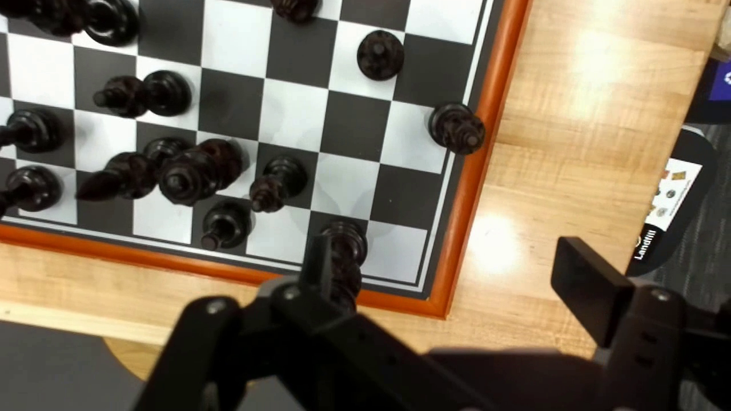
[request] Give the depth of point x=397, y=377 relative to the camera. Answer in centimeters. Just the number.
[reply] 7.8
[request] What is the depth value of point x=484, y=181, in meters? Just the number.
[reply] 0.284
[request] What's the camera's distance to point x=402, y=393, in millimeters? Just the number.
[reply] 73
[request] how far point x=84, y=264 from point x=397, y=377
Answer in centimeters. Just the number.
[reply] 32.3
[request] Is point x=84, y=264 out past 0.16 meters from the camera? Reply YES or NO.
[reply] YES
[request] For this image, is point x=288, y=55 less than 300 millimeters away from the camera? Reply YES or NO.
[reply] YES
